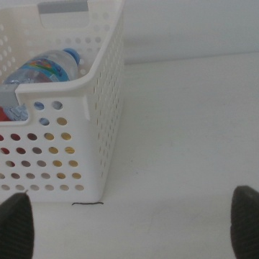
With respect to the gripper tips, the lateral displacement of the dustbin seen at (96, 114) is 2.6 cm left.
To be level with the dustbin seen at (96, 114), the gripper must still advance 17.0 cm.
